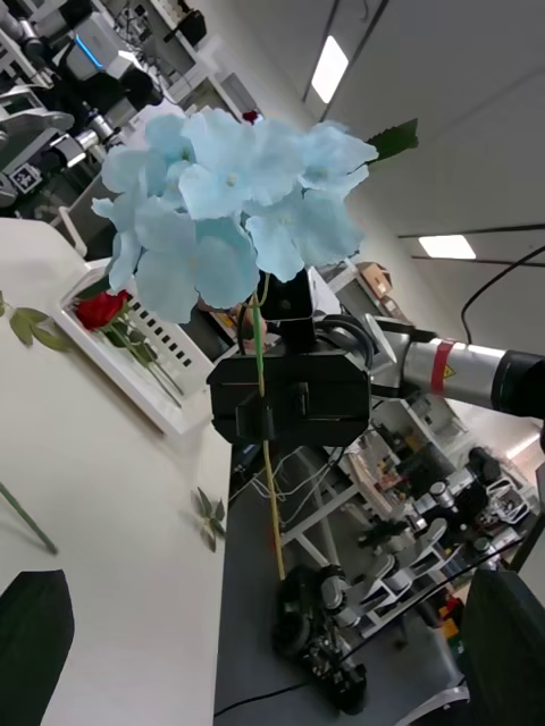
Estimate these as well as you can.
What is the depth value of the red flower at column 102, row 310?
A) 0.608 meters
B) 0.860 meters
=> B
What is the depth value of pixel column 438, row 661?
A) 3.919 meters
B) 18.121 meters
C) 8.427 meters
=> A
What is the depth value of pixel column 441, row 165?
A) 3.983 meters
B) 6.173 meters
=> A
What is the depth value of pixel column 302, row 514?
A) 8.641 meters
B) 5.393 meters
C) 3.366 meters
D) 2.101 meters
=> C
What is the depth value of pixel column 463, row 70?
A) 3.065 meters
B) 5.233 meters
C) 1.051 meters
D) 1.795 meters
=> A
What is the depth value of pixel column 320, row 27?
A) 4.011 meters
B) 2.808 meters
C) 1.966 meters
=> A
